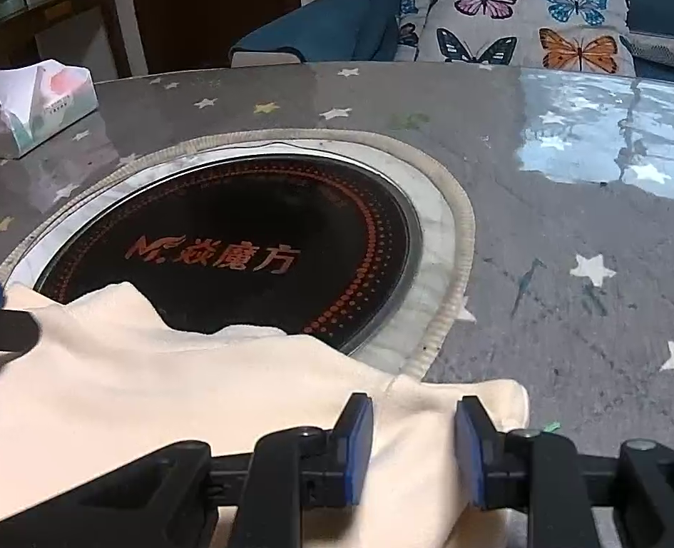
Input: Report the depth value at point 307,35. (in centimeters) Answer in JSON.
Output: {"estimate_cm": 126.2}
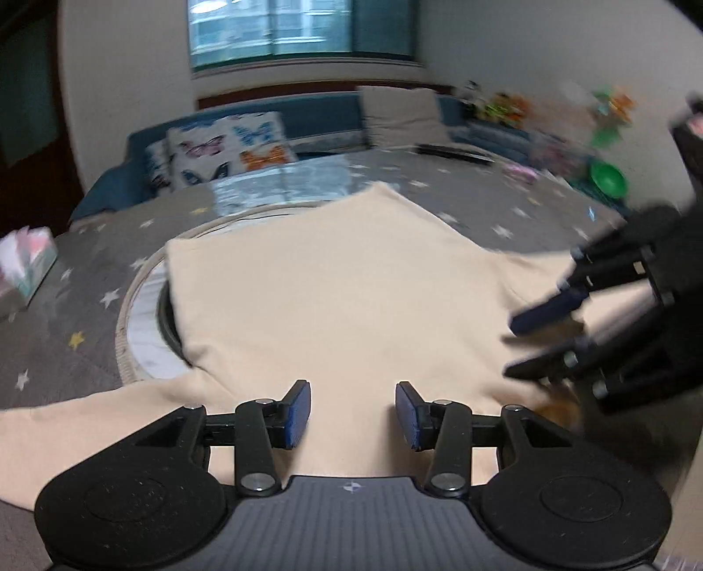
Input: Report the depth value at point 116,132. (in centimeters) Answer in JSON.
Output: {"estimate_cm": 126.4}
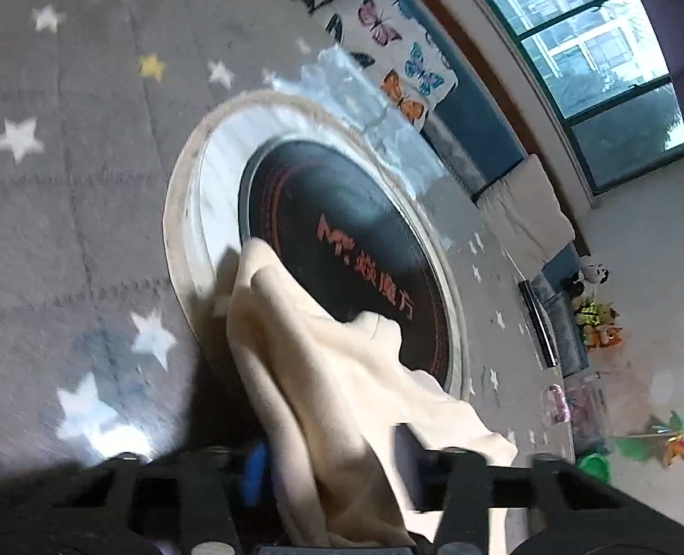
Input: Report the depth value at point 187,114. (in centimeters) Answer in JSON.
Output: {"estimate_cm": 22.5}
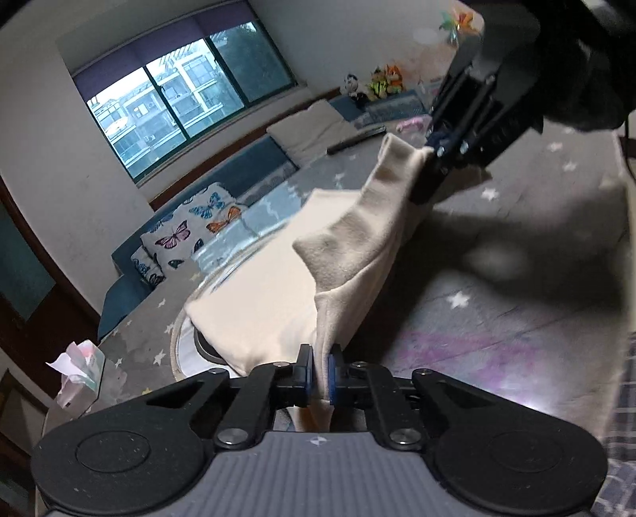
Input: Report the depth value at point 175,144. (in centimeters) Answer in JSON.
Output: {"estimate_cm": 228.6}
